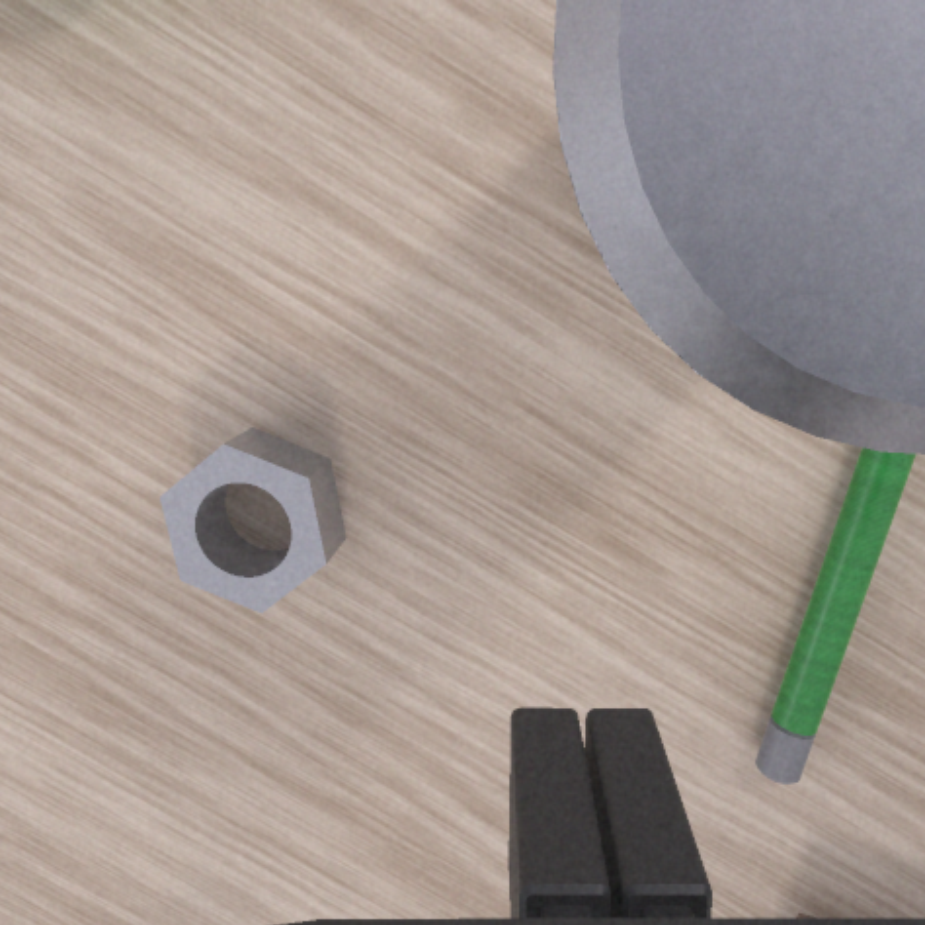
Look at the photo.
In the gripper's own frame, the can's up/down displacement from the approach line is 2.3 in up.
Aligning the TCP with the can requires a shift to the right.
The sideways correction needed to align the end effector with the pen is 2.4 in to the right.
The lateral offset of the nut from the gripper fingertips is 2.6 in to the left.
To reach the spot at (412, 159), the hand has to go left.
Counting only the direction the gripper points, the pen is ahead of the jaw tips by 3.7 in.
